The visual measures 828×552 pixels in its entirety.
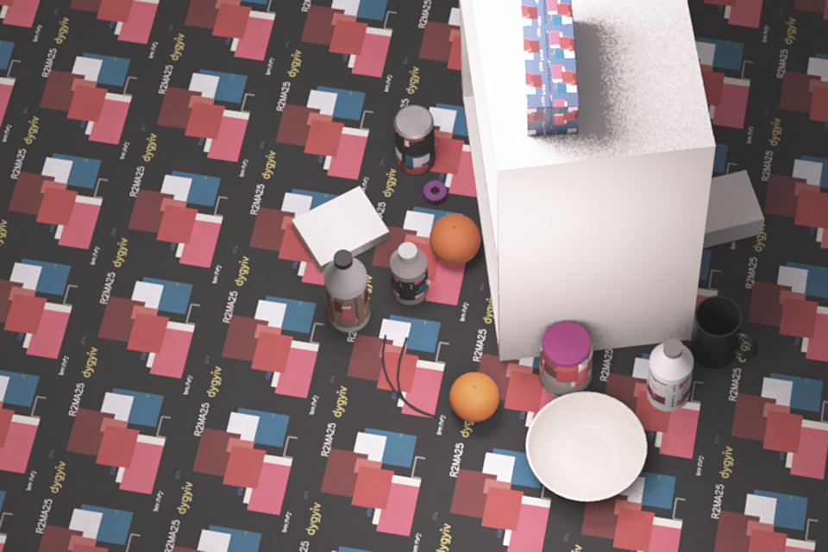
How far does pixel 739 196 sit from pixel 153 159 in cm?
98.7

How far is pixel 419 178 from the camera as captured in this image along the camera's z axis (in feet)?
14.666

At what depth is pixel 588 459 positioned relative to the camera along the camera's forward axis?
4.205 metres

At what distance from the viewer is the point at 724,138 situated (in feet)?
14.725

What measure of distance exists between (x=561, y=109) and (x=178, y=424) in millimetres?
911

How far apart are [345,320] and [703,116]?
30.53 inches

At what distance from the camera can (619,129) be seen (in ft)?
12.484

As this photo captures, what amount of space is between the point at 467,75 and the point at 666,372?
65.8cm

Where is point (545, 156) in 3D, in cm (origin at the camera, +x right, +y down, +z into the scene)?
(18.7, -17.0, 378.7)

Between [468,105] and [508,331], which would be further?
[468,105]

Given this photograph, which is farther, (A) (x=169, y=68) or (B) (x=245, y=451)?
(A) (x=169, y=68)

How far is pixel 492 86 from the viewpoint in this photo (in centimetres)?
384.8

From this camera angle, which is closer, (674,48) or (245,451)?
(674,48)

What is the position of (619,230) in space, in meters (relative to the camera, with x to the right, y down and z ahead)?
(0.307, -0.067, 3.969)

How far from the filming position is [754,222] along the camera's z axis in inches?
171.39

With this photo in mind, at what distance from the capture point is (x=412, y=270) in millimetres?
4270

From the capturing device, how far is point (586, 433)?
4.226 metres

